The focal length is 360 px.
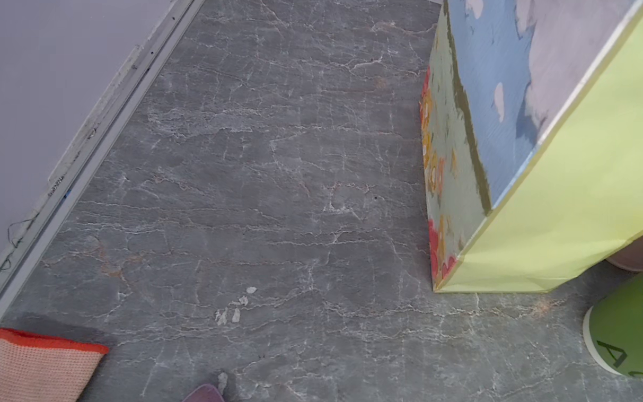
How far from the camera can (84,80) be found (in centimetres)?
44.4

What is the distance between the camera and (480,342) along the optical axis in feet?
0.899

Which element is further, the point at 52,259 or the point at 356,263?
the point at 52,259

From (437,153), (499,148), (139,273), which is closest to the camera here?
(499,148)

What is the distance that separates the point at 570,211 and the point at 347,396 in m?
0.202

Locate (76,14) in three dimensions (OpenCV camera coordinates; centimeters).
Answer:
(-22.6, -16.5, 42.2)

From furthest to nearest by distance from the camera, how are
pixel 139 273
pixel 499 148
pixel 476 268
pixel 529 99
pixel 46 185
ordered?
pixel 46 185, pixel 139 273, pixel 476 268, pixel 499 148, pixel 529 99

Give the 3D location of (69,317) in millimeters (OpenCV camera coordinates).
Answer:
(-184, 84, 313)

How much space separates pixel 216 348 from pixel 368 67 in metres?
0.316

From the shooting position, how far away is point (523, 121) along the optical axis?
5.50 inches

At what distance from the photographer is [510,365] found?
0.864 ft

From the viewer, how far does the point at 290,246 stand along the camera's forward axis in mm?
328

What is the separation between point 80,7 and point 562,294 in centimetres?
53.0

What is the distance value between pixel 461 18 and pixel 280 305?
24.2 centimetres

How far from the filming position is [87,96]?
1.477 ft

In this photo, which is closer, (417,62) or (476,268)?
(476,268)

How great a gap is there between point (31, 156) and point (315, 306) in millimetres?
300

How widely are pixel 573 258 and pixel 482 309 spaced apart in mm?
94

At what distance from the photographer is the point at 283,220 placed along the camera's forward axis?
340 millimetres

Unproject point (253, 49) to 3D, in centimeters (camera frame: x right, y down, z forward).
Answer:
(-6.9, -15.6, 44.3)

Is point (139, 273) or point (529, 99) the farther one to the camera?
point (139, 273)

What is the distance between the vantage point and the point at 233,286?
0.314m

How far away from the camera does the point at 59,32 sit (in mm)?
410
